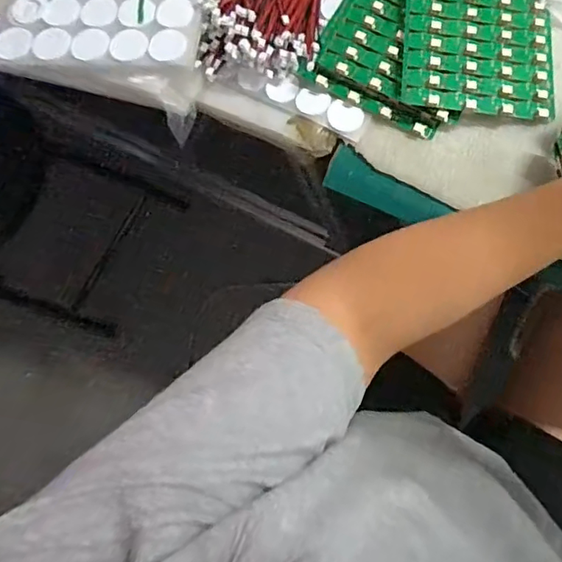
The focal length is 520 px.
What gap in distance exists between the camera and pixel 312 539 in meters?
0.28

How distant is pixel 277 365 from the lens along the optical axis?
0.992 feet

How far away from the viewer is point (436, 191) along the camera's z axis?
395 mm

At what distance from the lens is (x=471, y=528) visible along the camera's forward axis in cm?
32.0

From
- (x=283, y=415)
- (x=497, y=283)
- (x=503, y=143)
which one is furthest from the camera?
(x=503, y=143)

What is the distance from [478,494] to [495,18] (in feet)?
1.18

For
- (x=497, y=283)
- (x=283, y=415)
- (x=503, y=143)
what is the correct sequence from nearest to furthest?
(x=283, y=415) → (x=497, y=283) → (x=503, y=143)

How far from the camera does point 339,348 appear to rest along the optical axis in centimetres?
32.3

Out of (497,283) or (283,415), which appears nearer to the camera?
(283,415)

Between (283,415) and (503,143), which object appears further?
(503,143)

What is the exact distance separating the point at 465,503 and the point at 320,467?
0.363 feet

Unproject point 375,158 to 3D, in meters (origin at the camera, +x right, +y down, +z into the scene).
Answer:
(0.078, -0.101, 0.407)

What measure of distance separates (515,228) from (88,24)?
1.194 feet

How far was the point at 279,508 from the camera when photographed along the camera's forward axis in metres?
0.27

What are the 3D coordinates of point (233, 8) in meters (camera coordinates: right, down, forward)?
(-0.036, -0.221, 0.403)

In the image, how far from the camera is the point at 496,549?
0.31 m

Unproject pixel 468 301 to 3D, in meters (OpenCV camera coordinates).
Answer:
(0.128, 0.012, 0.342)

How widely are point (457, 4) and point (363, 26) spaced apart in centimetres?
8.1

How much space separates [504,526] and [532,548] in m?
0.02

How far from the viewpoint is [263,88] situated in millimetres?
441

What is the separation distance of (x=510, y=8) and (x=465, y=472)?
367 mm

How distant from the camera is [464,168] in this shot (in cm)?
38.8
